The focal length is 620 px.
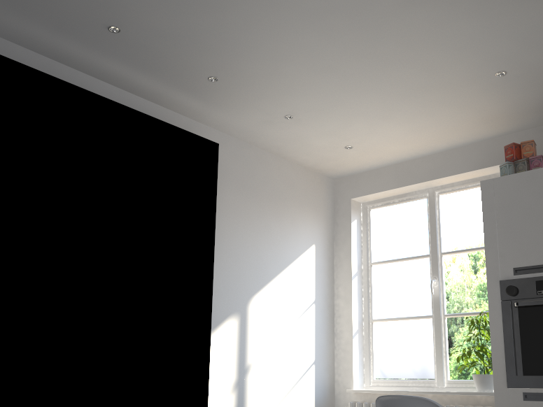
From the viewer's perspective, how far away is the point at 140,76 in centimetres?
366

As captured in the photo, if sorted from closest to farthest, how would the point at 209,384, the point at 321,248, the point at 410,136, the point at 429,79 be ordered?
the point at 429,79 < the point at 209,384 < the point at 410,136 < the point at 321,248

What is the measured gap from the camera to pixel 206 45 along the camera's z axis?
3.32 m

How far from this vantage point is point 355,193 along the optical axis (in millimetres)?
5144

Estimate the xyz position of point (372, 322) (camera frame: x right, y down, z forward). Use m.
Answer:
(0.81, 0.96, 4.94)

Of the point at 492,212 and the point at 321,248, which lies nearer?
the point at 492,212

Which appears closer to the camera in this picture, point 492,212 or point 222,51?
point 222,51

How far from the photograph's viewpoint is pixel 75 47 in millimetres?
3357

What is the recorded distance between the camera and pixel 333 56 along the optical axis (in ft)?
11.2

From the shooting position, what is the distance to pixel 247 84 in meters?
3.74

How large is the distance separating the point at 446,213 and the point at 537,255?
8.91 metres

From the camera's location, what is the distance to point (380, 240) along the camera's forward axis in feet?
16.7

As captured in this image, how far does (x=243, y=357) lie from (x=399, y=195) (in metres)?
1.87

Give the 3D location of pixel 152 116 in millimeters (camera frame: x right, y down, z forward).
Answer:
(-757, -551, 3950)

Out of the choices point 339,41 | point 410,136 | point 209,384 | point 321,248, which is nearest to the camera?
point 339,41

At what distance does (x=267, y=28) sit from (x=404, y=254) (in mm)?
2417

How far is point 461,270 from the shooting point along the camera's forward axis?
1188 cm

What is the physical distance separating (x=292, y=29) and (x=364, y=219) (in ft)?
7.79

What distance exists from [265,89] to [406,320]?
215cm

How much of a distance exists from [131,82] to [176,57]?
425mm

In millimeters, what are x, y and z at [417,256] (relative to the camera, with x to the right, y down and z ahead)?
(1128, 416, 4809)

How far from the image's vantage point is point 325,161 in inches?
194

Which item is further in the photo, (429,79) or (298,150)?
(298,150)
